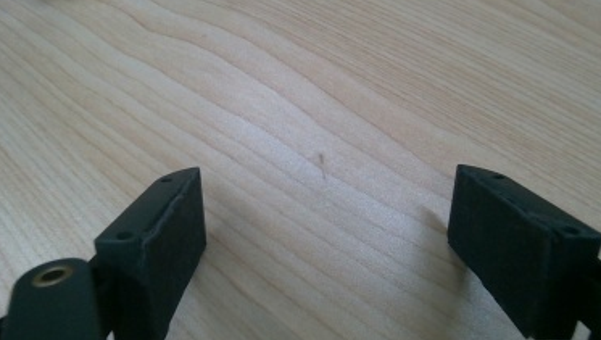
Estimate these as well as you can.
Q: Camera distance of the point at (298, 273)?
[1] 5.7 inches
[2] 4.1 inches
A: 2
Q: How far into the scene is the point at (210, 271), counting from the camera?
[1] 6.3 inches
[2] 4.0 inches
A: 2
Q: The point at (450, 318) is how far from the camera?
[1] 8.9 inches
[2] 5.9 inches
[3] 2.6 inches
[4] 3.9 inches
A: 4
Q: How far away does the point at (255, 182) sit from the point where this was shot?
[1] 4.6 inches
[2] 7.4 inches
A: 1
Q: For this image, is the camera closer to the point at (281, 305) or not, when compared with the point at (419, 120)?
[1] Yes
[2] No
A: 1
